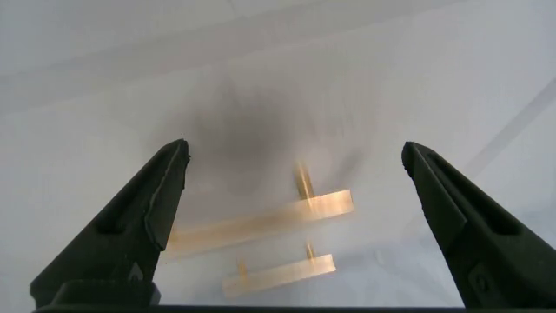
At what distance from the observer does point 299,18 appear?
0.458ft
